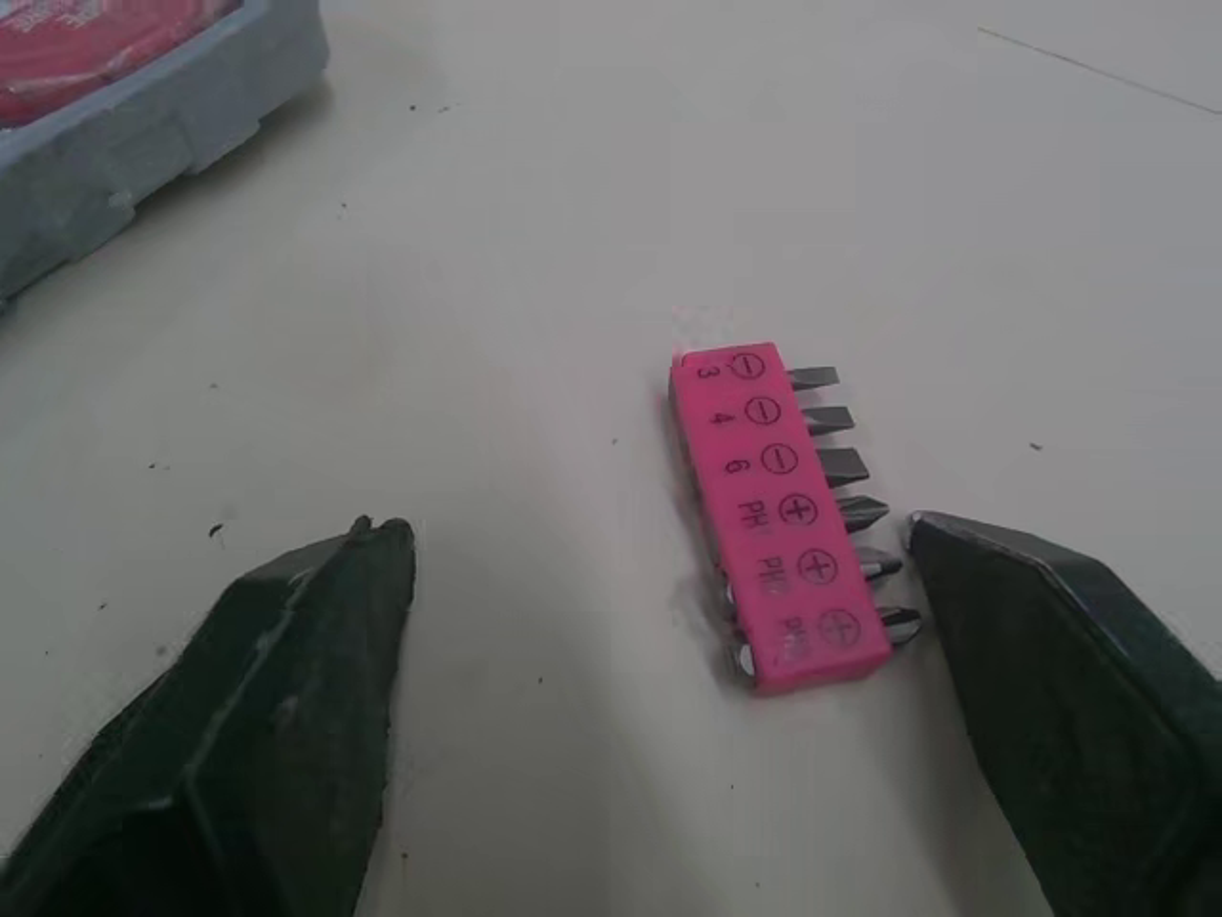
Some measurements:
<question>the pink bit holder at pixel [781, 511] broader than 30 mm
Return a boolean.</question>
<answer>false</answer>
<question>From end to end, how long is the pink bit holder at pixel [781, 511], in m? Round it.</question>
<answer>0.05 m</answer>
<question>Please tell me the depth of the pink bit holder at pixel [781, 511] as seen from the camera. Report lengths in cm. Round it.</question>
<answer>9 cm</answer>
